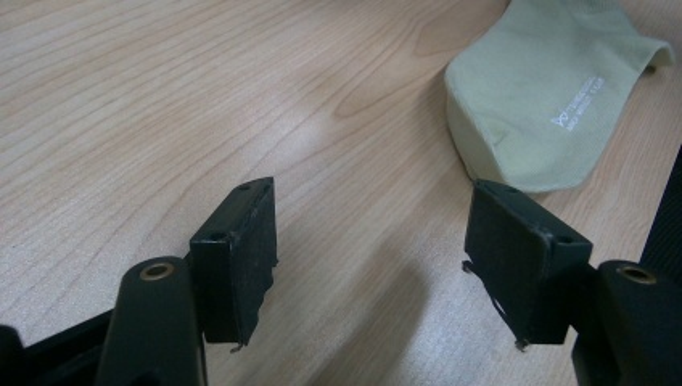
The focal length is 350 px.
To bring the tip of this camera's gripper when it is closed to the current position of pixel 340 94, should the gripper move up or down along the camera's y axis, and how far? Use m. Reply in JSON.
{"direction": "up", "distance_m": 0.049}

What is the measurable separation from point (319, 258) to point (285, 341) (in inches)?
1.05

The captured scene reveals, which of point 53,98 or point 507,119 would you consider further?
point 507,119

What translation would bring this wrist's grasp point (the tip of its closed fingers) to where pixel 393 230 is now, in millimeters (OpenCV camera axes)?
(9, 6, 8)

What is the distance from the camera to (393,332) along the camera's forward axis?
10.6 cm

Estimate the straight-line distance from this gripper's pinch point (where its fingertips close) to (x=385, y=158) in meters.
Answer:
0.032

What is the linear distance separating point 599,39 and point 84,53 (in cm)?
24.8

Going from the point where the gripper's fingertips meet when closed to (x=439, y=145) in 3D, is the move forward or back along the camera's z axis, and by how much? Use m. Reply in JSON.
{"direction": "forward", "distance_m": 0.031}

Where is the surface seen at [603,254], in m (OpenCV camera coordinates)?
(0.102, 0.024, 0.134)

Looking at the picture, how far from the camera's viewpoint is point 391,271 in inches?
4.52

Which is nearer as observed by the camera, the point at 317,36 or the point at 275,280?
the point at 275,280

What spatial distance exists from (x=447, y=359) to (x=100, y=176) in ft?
0.403

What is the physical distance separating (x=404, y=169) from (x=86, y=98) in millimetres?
118

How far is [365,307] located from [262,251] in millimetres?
42

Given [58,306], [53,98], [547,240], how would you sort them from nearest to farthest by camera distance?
[547,240] < [58,306] < [53,98]

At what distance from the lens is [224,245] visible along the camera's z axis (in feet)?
0.213

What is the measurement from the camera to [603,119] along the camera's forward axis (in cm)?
16.3

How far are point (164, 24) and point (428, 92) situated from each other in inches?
4.62

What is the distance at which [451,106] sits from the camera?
140mm

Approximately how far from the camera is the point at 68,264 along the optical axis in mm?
97

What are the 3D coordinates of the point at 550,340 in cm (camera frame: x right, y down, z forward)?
(4.4, 3.0, 7.2)

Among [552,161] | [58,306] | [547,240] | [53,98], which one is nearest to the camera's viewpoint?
[547,240]

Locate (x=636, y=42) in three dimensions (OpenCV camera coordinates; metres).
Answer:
(0.154, -0.079, 0.181)

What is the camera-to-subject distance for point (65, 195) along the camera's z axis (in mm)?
106

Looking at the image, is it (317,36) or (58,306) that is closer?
(58,306)

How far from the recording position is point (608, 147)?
0.164 metres

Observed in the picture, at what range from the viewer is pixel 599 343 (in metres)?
0.061
